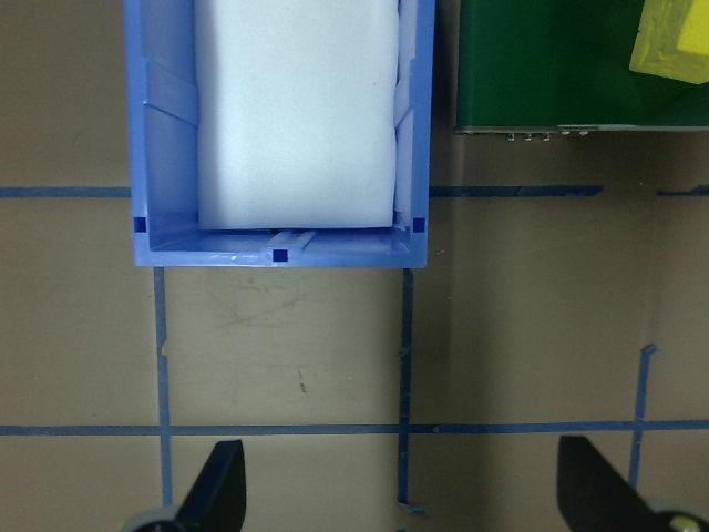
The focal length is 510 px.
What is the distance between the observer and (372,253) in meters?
0.35

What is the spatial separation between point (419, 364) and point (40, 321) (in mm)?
374

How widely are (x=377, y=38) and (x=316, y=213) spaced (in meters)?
0.16

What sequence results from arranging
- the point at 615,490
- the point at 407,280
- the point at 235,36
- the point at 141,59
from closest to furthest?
the point at 615,490
the point at 141,59
the point at 235,36
the point at 407,280

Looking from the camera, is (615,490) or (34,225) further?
(34,225)

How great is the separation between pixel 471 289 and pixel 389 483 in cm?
22.0

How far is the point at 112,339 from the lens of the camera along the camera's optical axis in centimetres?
50.3

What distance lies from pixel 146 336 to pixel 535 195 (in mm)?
399

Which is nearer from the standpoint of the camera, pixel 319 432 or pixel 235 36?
pixel 235 36

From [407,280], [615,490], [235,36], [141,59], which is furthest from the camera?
[407,280]

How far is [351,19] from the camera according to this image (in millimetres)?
443

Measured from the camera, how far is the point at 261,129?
45.3 centimetres

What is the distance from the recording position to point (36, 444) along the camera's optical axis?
520 mm

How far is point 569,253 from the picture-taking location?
1.620 ft

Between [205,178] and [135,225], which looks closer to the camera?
[135,225]

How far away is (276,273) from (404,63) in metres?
0.22

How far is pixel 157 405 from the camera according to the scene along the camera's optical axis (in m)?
0.52

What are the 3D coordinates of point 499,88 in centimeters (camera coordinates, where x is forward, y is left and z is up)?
(41.0, -11.2, 14.3)

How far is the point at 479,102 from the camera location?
412mm

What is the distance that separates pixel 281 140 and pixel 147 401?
0.29 metres

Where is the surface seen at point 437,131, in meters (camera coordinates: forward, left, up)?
(0.474, -0.072, 0.125)

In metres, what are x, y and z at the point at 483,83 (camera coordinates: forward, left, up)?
(0.410, -0.100, 0.146)

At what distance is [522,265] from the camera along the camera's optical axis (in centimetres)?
49.6
